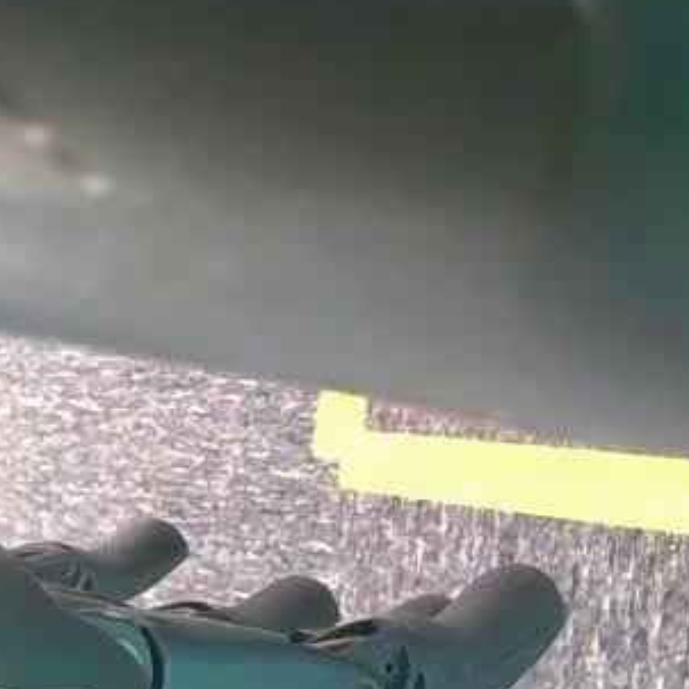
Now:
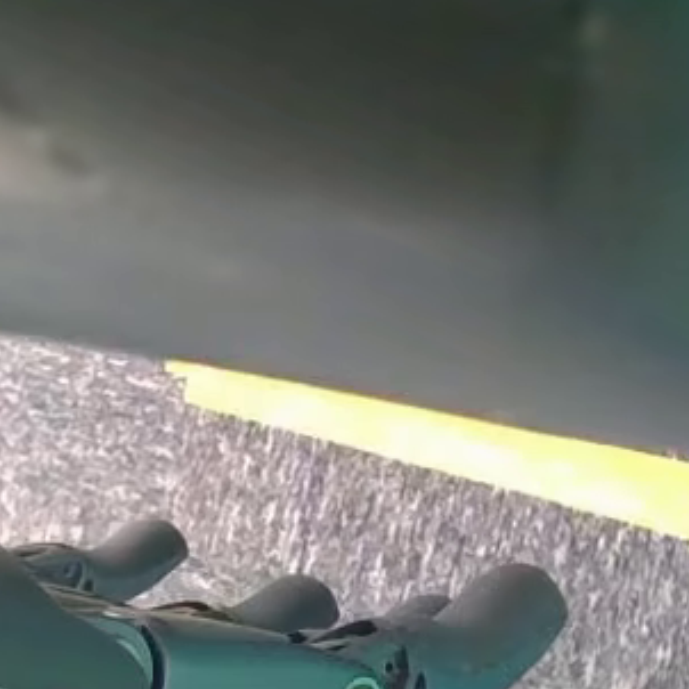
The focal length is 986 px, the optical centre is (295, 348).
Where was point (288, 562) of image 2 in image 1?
hidden
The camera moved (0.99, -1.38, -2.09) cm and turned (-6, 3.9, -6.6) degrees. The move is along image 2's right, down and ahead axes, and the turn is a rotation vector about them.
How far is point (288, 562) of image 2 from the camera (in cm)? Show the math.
Same point in image 1: hidden, so can't triangulate
Estimated depth ≈ 65.8 cm
